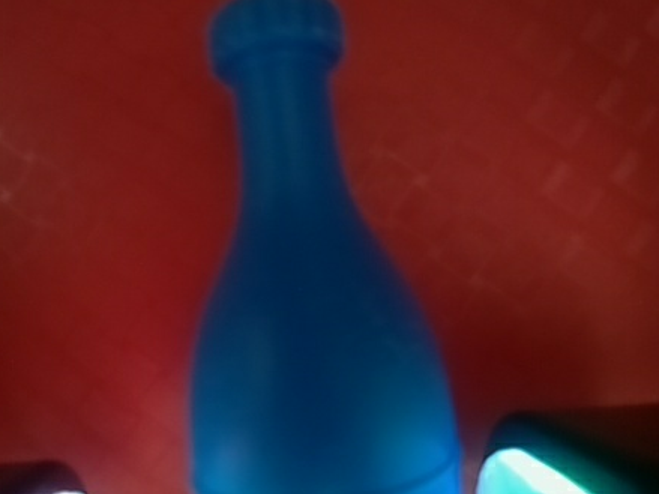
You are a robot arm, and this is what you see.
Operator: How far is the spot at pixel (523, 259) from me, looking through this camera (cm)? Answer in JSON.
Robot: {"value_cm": 8.6}
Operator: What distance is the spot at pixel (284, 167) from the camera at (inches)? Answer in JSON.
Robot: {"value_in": 2.7}
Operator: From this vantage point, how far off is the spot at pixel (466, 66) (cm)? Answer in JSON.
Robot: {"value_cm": 8.8}
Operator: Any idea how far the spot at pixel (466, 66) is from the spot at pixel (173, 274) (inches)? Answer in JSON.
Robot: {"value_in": 2.4}
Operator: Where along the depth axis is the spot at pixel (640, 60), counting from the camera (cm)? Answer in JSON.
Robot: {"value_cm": 8.9}
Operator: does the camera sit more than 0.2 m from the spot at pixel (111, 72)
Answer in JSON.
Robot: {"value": false}
